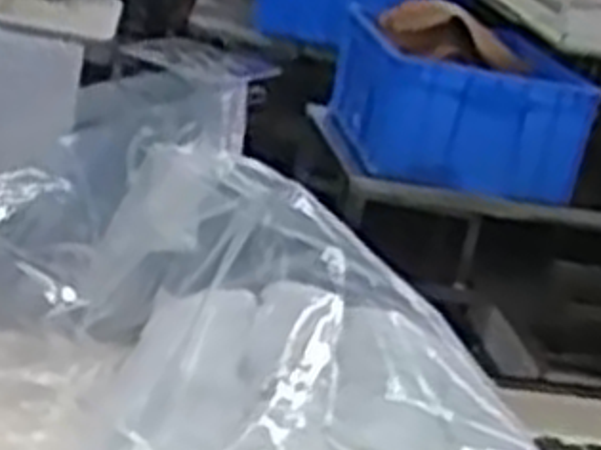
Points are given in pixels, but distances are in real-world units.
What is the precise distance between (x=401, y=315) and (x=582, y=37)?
1.86 m

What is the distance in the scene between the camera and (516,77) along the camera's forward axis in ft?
7.23

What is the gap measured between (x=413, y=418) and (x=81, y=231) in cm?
20.4

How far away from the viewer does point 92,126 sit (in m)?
0.71

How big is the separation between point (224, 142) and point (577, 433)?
1.084 ft

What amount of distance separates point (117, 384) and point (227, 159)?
0.20 m

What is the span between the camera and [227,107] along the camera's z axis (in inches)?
23.22

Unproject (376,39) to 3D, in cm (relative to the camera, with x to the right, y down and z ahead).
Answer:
(11.9, -28.8, 222.1)

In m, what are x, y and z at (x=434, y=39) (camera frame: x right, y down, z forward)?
(0.231, -0.321, 2.471)

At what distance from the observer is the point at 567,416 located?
2.735 feet

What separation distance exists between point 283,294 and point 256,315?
2.0 centimetres

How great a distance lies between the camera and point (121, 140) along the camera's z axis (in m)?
0.69

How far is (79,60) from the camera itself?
2139 mm

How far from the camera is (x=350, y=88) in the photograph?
92.73 inches

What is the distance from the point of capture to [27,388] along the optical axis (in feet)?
2.31

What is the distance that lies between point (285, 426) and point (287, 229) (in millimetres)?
104

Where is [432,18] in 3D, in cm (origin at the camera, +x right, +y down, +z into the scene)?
(22.7, -35.6, 246.5)

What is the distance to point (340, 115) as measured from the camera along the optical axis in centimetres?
241.6
